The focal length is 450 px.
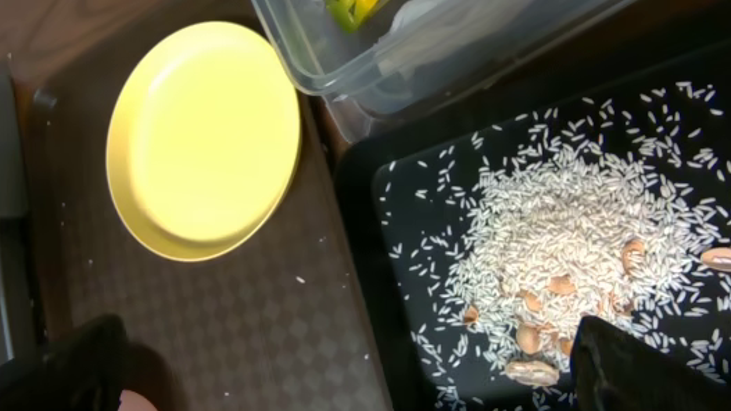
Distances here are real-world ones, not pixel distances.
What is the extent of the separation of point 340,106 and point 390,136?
0.160ft

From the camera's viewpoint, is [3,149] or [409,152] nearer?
[409,152]

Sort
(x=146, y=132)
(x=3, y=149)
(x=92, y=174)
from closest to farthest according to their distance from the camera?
1. (x=146, y=132)
2. (x=92, y=174)
3. (x=3, y=149)

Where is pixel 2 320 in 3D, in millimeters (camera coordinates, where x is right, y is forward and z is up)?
(-321, 383, -101)

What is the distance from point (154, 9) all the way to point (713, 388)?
0.449 meters

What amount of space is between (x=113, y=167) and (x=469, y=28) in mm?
304

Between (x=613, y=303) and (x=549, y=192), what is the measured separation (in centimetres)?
6.7

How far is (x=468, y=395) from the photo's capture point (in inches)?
10.74

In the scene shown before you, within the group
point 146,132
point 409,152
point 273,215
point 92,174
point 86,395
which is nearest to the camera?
point 86,395

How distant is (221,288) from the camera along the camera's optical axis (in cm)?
33.9

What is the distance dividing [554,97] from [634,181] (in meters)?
0.063

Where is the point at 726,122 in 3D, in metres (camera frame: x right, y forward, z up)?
(0.185, 0.237, 0.043)

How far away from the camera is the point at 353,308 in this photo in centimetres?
30.0

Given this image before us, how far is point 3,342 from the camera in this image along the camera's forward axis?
14.85 inches

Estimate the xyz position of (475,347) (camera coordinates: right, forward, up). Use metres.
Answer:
(0.065, 0.273, -0.084)

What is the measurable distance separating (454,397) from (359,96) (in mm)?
197

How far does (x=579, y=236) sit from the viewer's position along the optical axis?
256 mm

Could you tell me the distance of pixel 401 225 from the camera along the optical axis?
294 mm

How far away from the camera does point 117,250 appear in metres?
0.380

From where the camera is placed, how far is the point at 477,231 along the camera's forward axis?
0.276 metres

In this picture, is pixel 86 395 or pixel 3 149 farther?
pixel 3 149

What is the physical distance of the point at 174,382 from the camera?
349 mm

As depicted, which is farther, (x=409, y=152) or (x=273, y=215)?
(x=273, y=215)
